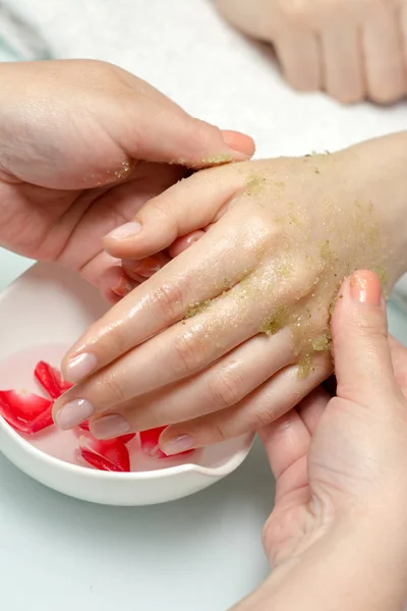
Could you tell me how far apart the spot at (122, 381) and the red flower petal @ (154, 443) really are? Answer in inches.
approx. 2.1 in
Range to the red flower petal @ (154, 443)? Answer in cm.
approx. 39.5 cm
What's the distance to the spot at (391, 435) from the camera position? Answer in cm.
approx. 32.2 cm
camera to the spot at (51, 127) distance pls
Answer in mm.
approx. 359 mm
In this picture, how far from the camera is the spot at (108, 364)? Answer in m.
approx. 0.349 m
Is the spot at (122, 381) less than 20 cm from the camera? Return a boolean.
false
